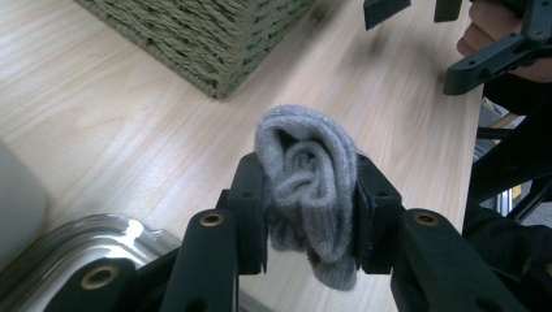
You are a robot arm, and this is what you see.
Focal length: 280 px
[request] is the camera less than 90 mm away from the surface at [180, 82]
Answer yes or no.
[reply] No.
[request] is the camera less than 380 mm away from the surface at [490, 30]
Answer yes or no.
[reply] Yes.
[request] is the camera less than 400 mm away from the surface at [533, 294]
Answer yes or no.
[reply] Yes.
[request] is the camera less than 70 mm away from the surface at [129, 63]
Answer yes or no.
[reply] No.
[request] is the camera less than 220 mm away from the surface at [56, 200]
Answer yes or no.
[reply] Yes.
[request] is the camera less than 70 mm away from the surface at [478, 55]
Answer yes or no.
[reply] No.
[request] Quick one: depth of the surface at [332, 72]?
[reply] 236 mm.
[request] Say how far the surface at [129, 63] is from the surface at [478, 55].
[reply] 216 mm.
